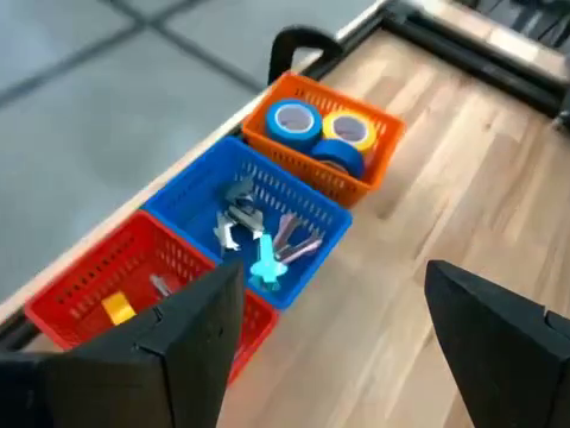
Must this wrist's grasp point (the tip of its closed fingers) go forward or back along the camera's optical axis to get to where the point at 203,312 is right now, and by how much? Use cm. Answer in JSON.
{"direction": "back", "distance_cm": 3.5}

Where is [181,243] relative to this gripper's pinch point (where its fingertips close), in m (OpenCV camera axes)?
(-0.100, 0.004, 0.210)

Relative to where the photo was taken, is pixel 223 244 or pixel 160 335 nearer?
pixel 160 335

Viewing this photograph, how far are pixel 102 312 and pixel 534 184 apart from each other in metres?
0.517

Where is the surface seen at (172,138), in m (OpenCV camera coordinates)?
(-0.426, -0.288, 1.491)

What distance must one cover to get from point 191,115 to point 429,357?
141.7 cm

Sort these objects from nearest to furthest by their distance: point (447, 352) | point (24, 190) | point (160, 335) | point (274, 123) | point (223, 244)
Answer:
point (160, 335) < point (447, 352) < point (223, 244) < point (274, 123) < point (24, 190)

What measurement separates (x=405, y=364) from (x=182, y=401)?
12.71 inches

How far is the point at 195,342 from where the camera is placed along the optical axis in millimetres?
70

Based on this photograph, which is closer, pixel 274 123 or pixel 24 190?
pixel 274 123

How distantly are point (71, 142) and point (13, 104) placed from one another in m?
0.303

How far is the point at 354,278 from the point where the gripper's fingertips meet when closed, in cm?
28.3

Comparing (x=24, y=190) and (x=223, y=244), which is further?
(x=24, y=190)

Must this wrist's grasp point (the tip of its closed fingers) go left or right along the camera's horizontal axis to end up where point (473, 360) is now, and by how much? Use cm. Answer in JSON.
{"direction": "right", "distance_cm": 2.6}

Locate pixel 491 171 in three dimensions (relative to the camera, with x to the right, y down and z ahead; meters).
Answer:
(0.268, -0.055, 0.486)

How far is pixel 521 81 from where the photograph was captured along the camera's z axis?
583mm

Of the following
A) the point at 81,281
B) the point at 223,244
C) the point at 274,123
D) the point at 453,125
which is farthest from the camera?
the point at 453,125

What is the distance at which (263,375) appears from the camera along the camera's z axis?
32.5 cm

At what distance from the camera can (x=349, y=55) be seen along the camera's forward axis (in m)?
0.581

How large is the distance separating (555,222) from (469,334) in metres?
0.471

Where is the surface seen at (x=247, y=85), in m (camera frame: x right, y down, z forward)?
(-0.162, -0.566, 1.703)

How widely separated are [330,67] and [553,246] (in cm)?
36.8

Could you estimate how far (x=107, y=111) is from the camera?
5.001ft

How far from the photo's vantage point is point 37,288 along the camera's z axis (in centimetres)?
33.2

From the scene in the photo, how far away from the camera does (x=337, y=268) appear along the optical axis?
1.270ft

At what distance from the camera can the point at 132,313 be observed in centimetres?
31.9

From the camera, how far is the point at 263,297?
0.998 ft
